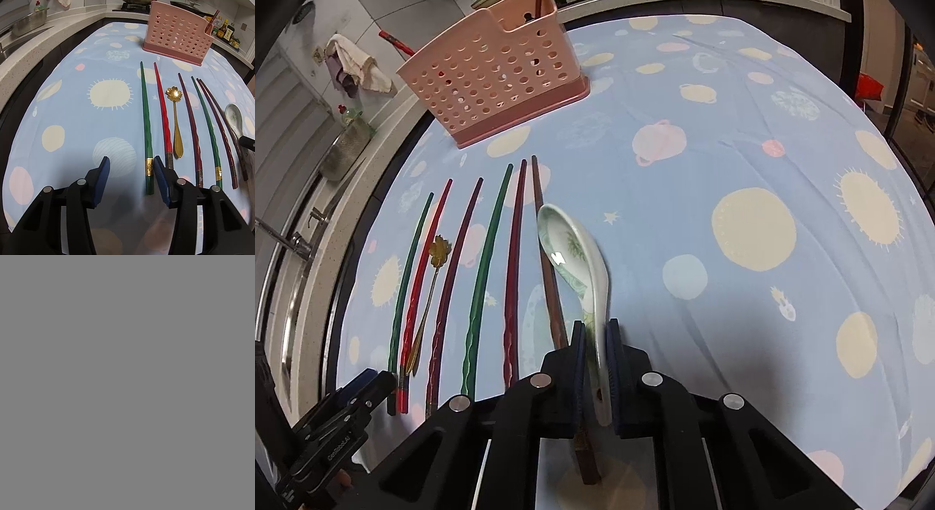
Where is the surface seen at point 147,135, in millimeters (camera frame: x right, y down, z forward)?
(24, 10, 143)

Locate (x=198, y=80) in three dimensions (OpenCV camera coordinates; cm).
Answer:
(15.8, -10.7, 22.5)

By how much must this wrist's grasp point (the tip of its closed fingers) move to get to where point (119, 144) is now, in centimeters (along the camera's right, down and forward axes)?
(-1.3, -1.5, 0.4)

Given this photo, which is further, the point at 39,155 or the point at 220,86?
the point at 220,86

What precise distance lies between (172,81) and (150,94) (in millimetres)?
68

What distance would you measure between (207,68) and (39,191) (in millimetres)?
466

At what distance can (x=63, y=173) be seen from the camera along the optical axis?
110 mm

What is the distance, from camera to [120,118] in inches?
5.99

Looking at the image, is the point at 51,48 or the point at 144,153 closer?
the point at 144,153

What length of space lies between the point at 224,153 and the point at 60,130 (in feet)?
0.777

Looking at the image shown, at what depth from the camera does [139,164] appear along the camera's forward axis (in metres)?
0.125

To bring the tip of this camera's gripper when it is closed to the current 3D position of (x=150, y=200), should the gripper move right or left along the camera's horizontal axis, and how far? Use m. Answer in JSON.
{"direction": "right", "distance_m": 0.020}

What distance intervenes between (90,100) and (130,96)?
5.8 cm

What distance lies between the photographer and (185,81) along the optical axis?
0.213m

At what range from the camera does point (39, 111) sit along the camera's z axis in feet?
0.465

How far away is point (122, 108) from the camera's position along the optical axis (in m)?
0.161

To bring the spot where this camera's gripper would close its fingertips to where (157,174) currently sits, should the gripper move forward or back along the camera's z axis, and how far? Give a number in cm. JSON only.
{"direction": "back", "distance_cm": 2.6}

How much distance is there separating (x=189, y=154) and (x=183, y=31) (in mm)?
279

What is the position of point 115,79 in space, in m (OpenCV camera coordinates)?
(-0.020, -0.079, 0.189)

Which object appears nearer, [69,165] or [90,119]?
[69,165]

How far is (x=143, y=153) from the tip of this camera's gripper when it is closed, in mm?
15

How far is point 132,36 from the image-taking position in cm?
31.5

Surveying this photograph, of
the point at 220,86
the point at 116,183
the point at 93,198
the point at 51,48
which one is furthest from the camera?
the point at 220,86

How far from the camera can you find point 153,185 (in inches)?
4.48

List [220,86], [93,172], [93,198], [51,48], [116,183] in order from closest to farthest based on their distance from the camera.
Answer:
1. [93,198]
2. [93,172]
3. [116,183]
4. [51,48]
5. [220,86]

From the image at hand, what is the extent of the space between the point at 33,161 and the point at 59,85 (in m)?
0.128

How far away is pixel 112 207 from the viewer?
99mm
